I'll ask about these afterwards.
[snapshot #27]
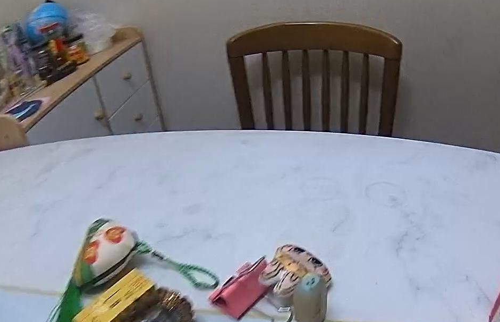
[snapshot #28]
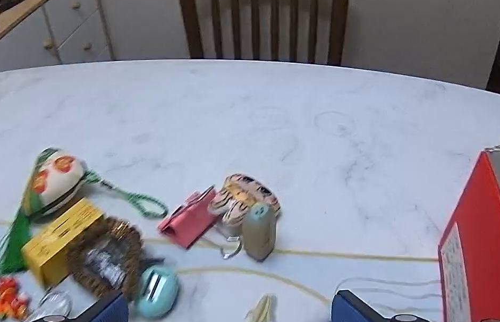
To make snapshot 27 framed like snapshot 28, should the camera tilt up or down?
Down.

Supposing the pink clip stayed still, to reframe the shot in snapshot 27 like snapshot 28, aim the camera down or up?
Down.

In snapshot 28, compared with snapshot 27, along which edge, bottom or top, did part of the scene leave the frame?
Top.

